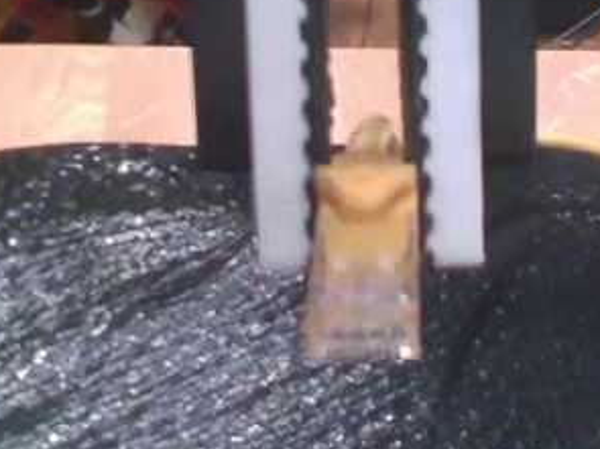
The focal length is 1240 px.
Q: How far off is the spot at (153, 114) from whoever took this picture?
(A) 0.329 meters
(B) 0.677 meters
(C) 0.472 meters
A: (B) 0.677 meters
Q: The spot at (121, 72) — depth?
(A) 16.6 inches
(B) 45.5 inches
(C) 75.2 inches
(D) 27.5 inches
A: (D) 27.5 inches
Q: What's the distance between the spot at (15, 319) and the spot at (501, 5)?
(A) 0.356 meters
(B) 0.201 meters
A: (A) 0.356 meters
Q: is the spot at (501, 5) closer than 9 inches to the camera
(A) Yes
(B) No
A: (A) Yes
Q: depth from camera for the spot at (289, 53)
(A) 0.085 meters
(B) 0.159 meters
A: (B) 0.159 meters
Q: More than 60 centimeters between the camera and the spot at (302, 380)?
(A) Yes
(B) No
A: (B) No
